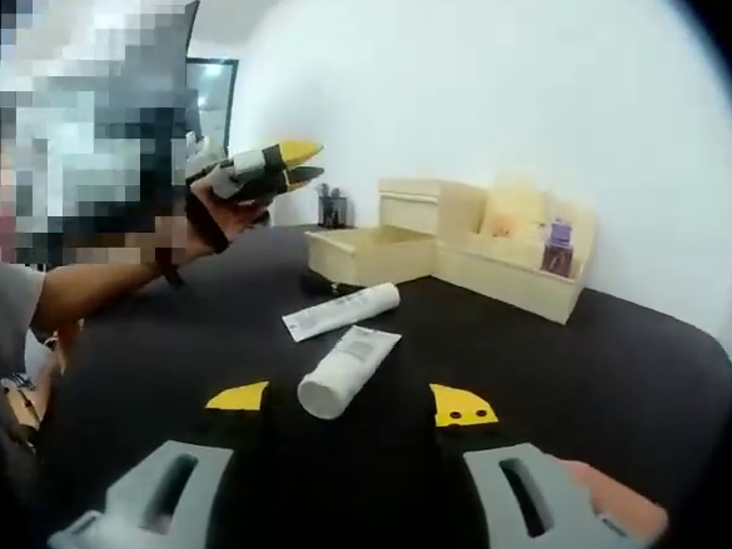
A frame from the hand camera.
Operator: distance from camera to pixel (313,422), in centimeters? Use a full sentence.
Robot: From where the picture was taken, pixel (313,422) is about 13.3 centimeters away.
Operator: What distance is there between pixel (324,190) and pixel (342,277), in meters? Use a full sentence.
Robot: Taking depth into account, pixel (324,190) and pixel (342,277) are 0.548 meters apart.
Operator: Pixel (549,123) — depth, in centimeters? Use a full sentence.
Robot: Pixel (549,123) is at a depth of 35.4 centimeters.
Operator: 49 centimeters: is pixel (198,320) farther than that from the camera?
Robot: no
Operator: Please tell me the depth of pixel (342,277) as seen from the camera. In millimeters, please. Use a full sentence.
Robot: The camera is separated from pixel (342,277) by 334 millimeters.
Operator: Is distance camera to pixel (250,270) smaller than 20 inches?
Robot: yes
